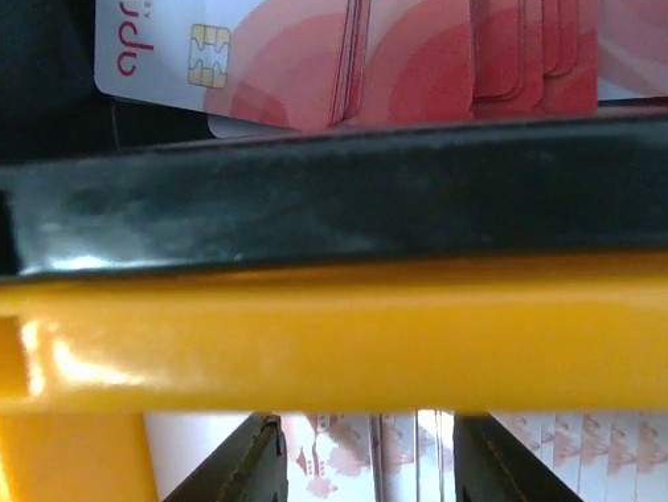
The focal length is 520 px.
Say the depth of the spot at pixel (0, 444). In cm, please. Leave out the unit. 8.8
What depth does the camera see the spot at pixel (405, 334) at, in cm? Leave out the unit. 3.8
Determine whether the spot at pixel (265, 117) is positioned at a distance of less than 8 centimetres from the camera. No.
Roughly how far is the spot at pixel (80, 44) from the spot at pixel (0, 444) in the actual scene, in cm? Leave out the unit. 7.5
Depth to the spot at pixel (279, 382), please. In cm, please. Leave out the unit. 4.0
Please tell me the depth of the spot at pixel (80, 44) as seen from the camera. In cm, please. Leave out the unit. 10.6
